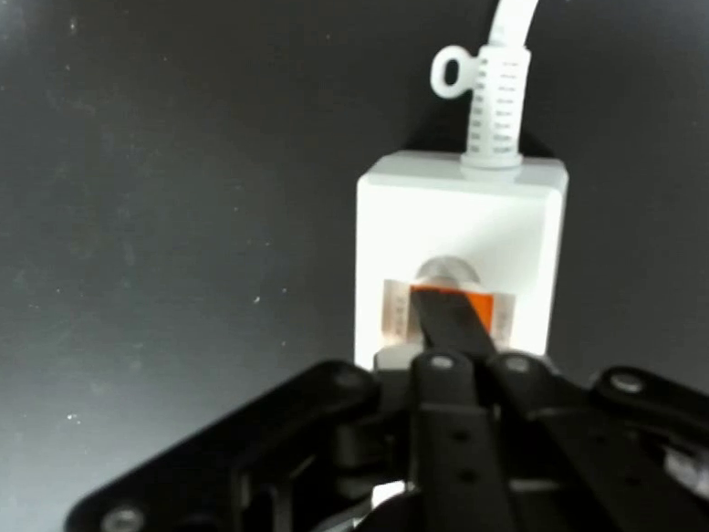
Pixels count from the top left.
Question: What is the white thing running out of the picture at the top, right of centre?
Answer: It looks like a white power cord with a ribbed sleeve where it enters a white box.

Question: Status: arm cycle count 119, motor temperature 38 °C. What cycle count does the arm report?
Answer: 119 cycles

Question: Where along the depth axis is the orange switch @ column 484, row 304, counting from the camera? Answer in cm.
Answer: 16.8

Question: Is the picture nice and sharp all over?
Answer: No, it is somewhat soft and blurry, especially around the gripper at the bottom.

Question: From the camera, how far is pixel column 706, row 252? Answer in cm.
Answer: 18.5

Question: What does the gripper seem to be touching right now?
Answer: Its dark fingertip appears to be touching or pressing the orange part on the white box.

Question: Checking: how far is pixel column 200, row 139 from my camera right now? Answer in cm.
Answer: 22.0

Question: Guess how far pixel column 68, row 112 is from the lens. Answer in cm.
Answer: 23.3

